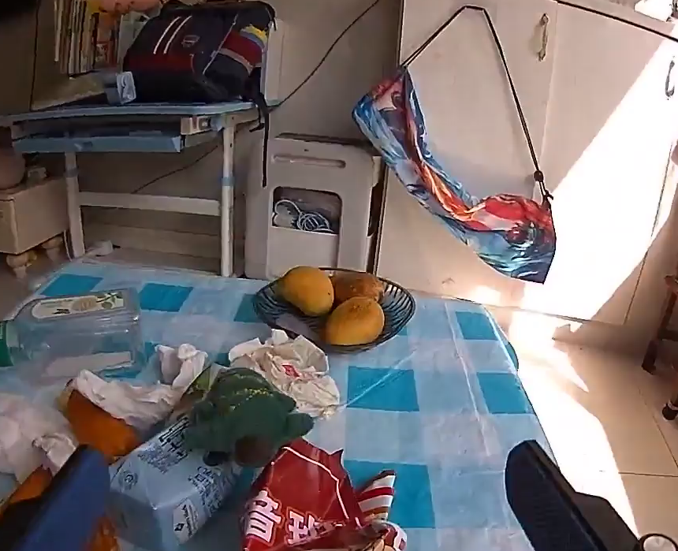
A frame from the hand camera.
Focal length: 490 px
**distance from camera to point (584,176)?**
115.9cm

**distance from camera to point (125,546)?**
21.0cm

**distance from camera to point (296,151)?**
128.0cm

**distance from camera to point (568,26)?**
102.6cm

